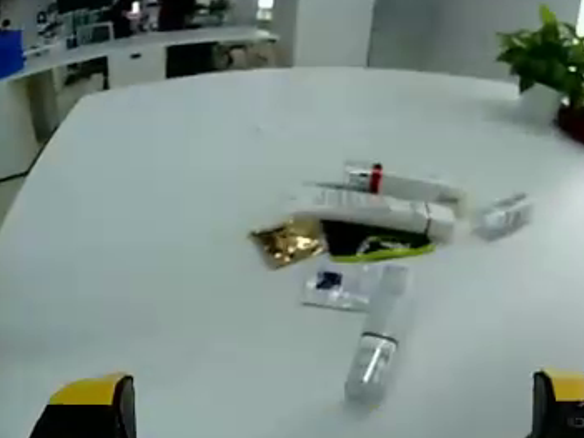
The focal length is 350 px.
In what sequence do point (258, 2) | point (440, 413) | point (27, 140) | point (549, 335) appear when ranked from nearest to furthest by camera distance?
point (440, 413)
point (549, 335)
point (27, 140)
point (258, 2)

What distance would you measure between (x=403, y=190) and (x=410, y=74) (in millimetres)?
1038

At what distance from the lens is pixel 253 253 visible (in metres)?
0.351

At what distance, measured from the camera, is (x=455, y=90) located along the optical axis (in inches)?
42.25

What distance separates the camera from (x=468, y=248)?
1.193ft

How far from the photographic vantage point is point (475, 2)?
2145 millimetres

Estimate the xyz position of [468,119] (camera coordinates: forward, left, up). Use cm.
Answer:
(79.8, -44.8, 26.1)

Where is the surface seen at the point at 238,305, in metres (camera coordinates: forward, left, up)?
(0.295, 0.046, -0.074)

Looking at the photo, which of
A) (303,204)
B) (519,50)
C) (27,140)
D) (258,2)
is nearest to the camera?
(303,204)

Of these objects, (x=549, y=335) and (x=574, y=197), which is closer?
(x=549, y=335)

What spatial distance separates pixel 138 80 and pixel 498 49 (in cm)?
260.9

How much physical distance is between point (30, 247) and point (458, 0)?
10.380 feet

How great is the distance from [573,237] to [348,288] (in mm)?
358

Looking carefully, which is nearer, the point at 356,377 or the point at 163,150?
the point at 356,377

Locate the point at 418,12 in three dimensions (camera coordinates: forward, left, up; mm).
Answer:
(2712, -1128, 1933)

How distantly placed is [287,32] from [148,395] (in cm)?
296.2

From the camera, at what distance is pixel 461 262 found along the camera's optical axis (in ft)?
1.127

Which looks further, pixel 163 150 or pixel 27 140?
pixel 27 140

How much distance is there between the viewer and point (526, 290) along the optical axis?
1.004 feet

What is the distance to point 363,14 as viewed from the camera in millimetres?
2647

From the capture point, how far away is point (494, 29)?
81.86 inches

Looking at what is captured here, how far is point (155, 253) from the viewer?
0.347m

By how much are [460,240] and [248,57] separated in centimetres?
375.5
